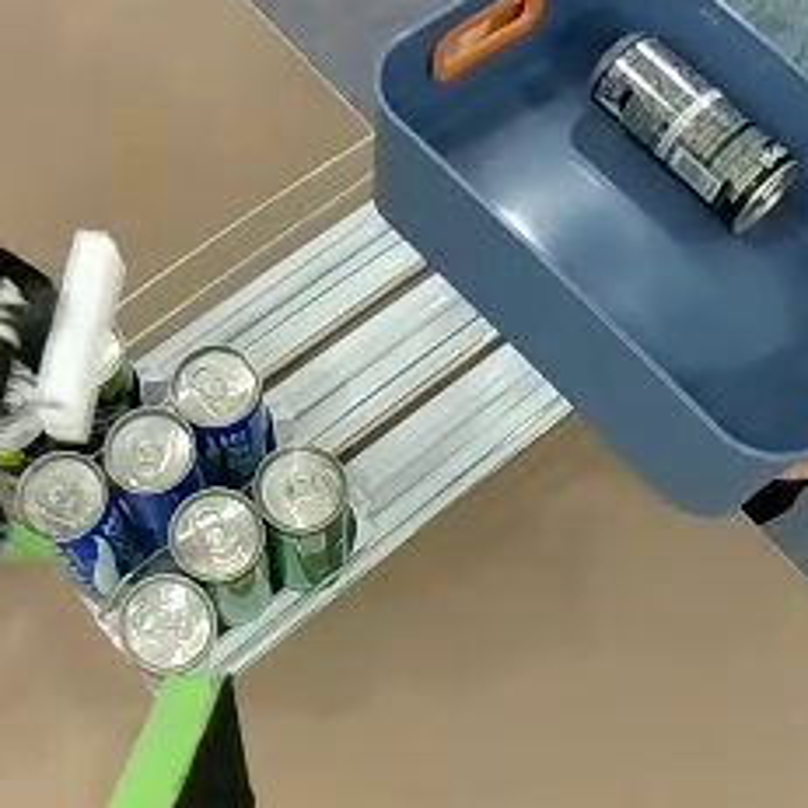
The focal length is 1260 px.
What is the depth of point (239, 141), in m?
0.921
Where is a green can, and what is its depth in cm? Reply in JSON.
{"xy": [299, 487], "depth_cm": 67.0}
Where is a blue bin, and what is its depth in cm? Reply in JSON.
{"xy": [718, 351], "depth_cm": 67.6}
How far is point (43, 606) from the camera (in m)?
0.756
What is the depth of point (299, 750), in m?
0.743
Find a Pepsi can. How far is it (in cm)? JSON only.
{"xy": [152, 470], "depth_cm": 66.0}
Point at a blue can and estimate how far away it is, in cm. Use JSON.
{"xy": [215, 386], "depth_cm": 68.6}
